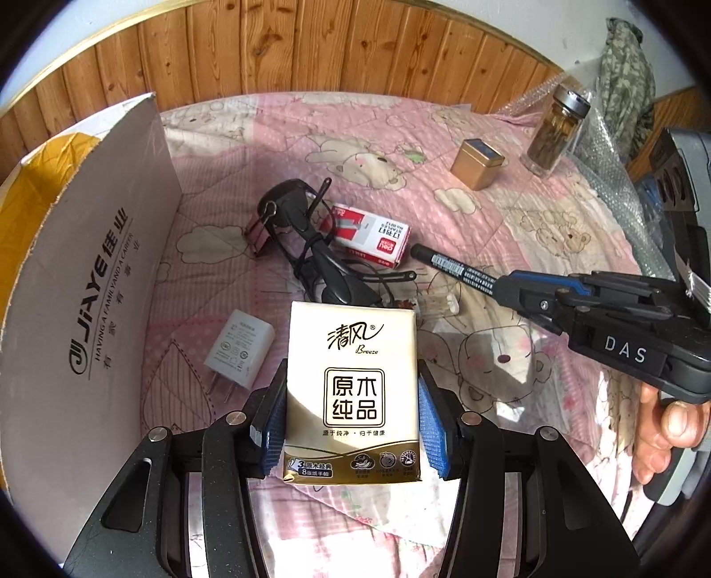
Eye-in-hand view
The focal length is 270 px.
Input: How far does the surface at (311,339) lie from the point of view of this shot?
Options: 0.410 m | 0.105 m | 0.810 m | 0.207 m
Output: 0.105 m
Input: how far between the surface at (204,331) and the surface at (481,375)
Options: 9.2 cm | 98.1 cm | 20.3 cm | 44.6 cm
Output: 20.3 cm
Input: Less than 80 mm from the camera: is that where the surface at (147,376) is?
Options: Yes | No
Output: No
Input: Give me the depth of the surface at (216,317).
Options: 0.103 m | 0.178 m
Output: 0.178 m
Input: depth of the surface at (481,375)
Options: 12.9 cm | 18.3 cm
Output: 18.3 cm
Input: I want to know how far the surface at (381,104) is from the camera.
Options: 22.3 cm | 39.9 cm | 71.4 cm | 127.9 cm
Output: 39.9 cm
